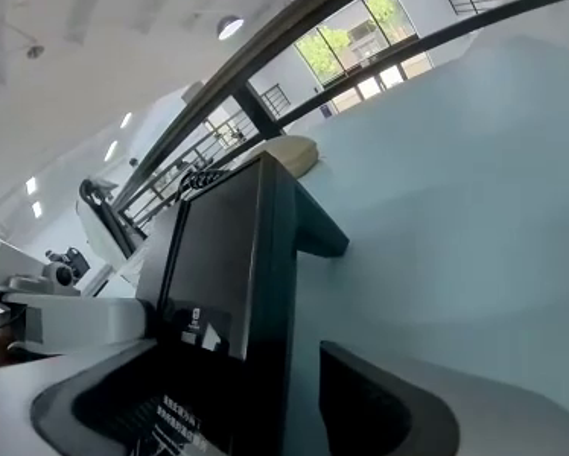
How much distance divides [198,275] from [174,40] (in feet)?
19.71

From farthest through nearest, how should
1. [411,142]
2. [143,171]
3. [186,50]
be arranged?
[186,50] → [143,171] → [411,142]

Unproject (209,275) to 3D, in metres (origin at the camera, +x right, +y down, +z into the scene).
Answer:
(-0.035, 0.023, 0.102)

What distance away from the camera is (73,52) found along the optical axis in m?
2.17

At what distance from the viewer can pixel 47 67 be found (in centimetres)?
186.0

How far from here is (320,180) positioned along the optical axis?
310mm

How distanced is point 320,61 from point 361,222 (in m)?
7.64

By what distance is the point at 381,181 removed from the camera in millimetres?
234

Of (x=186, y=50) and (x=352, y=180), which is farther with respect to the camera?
(x=186, y=50)

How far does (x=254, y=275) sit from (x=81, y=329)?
9.5cm

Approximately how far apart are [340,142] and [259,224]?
1.053ft

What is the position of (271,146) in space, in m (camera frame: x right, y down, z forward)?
(-0.017, -0.127, 0.349)

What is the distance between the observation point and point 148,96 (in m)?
3.40

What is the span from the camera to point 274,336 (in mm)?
92

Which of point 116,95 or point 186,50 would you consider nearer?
point 116,95

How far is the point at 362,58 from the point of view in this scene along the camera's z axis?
5794 mm

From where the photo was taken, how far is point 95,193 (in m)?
0.91

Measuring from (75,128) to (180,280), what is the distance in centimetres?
394.9

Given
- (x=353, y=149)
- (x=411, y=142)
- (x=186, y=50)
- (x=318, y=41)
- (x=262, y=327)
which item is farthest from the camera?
(x=318, y=41)

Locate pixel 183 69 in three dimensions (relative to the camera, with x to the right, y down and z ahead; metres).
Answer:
(-2.037, -3.513, 4.097)

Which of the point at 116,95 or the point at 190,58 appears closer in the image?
the point at 116,95

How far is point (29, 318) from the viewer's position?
0.07 m

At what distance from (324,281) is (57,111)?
4080 millimetres
